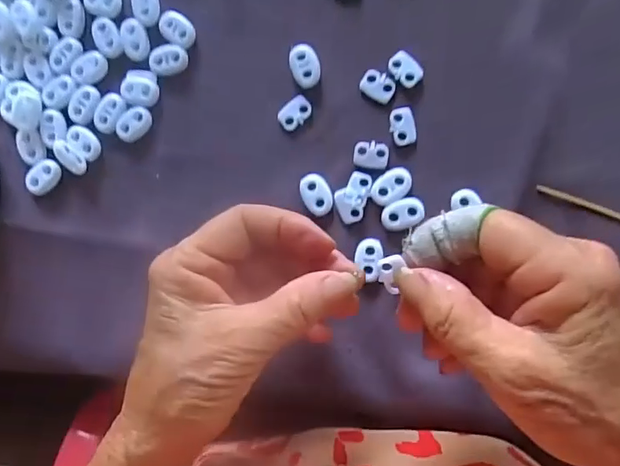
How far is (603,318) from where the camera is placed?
0.164 metres

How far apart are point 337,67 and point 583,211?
0.150 meters

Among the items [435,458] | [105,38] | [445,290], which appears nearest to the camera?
[445,290]

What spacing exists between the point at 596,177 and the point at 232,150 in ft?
0.636

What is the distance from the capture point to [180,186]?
288 millimetres

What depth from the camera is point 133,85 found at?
0.282m

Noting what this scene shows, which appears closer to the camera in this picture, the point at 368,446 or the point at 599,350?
the point at 599,350

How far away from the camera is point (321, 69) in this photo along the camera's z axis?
27.5 centimetres

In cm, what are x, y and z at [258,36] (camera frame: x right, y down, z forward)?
(-2.9, -11.0, 28.2)

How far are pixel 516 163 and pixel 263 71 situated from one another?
0.479 feet

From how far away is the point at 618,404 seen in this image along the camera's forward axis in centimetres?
16.3

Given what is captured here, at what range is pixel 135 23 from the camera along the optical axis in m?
0.282

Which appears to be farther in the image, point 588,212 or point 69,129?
point 69,129

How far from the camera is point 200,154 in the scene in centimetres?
28.7

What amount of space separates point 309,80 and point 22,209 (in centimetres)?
18.6

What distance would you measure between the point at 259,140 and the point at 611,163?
18.4 centimetres

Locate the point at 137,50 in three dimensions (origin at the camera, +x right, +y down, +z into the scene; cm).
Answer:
(-9.8, -10.4, 28.4)

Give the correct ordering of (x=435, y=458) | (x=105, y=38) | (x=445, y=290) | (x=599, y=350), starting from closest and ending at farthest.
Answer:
1. (x=599, y=350)
2. (x=445, y=290)
3. (x=435, y=458)
4. (x=105, y=38)

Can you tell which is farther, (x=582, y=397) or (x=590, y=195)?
(x=590, y=195)

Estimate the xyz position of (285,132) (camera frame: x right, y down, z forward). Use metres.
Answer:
(-0.014, -0.056, 0.279)

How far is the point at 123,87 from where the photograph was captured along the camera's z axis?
0.931 feet

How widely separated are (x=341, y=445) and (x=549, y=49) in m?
0.233

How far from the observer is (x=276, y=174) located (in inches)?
11.05
